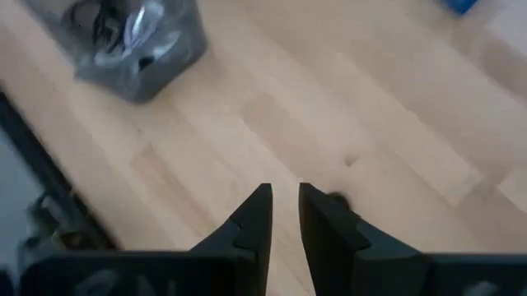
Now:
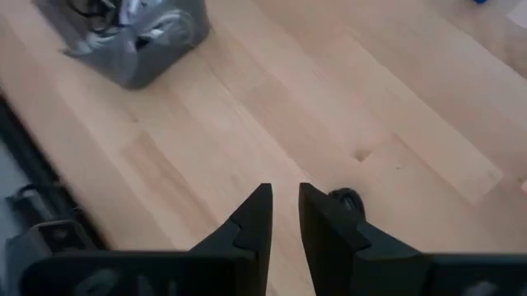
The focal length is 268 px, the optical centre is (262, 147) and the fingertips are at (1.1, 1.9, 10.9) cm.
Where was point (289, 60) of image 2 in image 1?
[282, 73]
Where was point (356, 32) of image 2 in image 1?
[344, 45]
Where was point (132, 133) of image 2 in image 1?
[138, 145]
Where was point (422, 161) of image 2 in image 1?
[407, 166]
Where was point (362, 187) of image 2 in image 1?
[351, 191]
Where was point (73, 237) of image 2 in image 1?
[88, 242]
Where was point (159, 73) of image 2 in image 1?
[161, 88]
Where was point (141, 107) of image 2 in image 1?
[145, 120]
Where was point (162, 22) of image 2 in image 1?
[163, 43]
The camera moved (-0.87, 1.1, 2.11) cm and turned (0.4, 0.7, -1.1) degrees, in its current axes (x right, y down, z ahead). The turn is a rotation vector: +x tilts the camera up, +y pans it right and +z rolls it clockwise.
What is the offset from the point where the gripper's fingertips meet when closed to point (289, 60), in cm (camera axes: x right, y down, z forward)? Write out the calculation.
In image 1: (282, 73)
Lens distortion: small, but the shift is too small to rely on once the turn is undone
Estimated depth ≈ 29.3 cm
Right of the camera = (x − centre x) × depth / focal length = (289 − 262) × 29.3 / 268 = 3.0 cm
Down from the camera = (y − centre y) × depth / focal length = (60 − 147) × 29.3 / 268 = -9.5 cm
From the fingertips = (right, down, depth) − fingertips = (3.0, -9.5, 29.3) − (1.1, 1.9, 10.9) = (1.9, -11.4, 18.4) cm
Would the fingertips close on that exact spot? no
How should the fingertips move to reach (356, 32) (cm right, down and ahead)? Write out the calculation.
In image 1: (344, 45)
Lens distortion: small
Corrected for the turn = (344, 45) rotated by (-0.4, -0.7, 1.1) degrees = (342, 49)
Disparity in y = 49 − 32 = 17 px
Pixels from centre = 49 − 147 = -98 px
Depth = (focal length × move down − pixels from centre × move ahead) / disparity = (268 × 1.1 − (-98) × 2.11) / 17 = (294.8 − (-206.78)) / 17 = 501.58 / 17 = 29.5 cm
Right of the camera ≈ 10.5 cm
Down from the camera ≈ -12.9 cm
From the fingertips = (right, down, depth) − fingertips = (10.5, -12.9, 29.5) − (1.1, 1.9, 10.9) = (9.4, -14.8, 18.6) cm
Would the fingertips close on that exact spot? no
